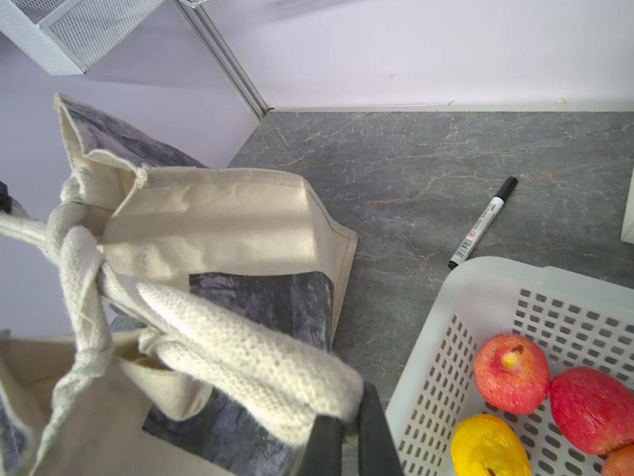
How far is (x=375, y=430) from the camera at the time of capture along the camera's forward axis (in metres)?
0.07

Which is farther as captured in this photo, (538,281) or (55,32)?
(55,32)

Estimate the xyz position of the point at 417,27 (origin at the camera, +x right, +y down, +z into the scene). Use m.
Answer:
(0.154, -0.300, 0.434)

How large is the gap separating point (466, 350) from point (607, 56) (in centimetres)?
39.0

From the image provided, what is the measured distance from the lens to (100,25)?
0.43 m

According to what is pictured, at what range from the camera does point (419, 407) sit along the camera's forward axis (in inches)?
8.33

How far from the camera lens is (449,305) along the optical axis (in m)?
0.22

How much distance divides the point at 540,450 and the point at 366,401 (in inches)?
9.84

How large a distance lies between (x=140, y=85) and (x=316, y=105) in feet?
1.17

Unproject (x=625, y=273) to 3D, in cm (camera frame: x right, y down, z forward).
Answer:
(29.8, 3.2, 25.5)

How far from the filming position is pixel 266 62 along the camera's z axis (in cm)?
66.6

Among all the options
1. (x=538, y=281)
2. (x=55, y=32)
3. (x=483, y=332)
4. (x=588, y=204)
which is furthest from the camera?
(x=55, y=32)

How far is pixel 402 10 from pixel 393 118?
0.500 feet

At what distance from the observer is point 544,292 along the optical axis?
199 mm

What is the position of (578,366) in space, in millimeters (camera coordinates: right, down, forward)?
(216, 99, 223)

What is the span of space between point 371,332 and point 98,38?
1.687ft

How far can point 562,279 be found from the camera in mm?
191

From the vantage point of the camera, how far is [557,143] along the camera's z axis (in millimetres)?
352

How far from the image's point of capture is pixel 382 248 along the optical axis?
0.40 meters

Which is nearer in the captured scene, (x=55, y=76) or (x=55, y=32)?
(x=55, y=32)

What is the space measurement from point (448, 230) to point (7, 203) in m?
0.43

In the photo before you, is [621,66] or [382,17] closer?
[621,66]

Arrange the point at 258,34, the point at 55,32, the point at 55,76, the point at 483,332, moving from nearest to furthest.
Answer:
the point at 483,332
the point at 55,32
the point at 55,76
the point at 258,34
